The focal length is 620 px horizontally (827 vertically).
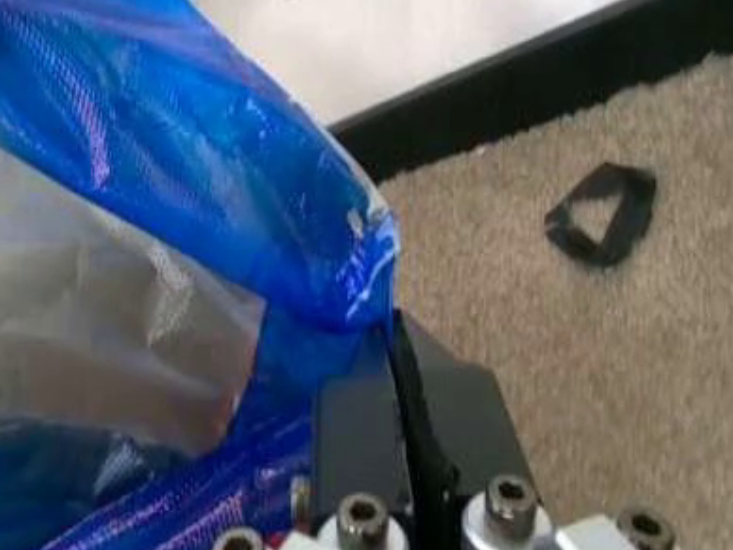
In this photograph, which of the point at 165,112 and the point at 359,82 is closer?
the point at 165,112

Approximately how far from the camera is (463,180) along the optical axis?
472 mm

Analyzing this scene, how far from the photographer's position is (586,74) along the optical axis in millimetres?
438

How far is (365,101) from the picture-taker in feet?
1.60

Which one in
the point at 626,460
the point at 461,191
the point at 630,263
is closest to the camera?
the point at 626,460

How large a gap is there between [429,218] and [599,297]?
0.477 feet

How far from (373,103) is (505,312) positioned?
17.7 cm

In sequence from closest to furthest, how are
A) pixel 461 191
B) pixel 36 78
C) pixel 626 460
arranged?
pixel 36 78 < pixel 626 460 < pixel 461 191

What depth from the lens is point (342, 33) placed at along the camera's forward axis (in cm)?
46.3

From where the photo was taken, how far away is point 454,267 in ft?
1.40

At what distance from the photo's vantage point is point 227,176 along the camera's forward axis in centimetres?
12.9

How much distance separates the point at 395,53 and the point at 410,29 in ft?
0.06

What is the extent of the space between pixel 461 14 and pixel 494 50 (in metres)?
0.03

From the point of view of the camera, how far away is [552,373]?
13.48 inches

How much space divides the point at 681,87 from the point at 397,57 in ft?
0.62

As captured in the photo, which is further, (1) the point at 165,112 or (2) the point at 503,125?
(2) the point at 503,125

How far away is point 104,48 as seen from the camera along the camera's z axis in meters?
0.12

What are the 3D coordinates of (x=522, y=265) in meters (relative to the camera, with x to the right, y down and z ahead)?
(0.099, -0.004, 0.399)

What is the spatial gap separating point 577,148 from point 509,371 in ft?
0.47

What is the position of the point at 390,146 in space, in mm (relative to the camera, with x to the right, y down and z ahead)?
(18, -76, 501)

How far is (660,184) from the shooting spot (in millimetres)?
382

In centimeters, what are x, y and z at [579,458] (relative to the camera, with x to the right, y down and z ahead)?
(10.5, 6.8, 30.6)

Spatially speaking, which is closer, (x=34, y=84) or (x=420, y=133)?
(x=34, y=84)
